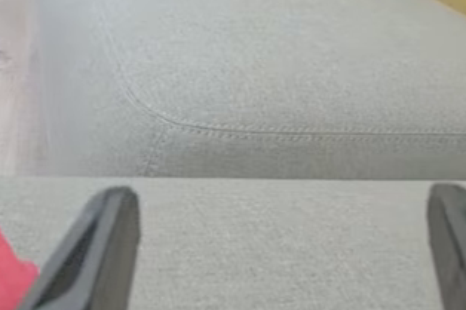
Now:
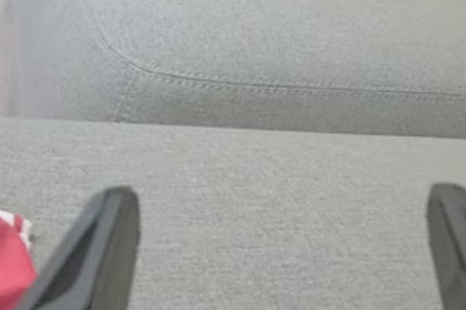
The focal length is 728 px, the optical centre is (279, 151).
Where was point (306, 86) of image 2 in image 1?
[330, 133]
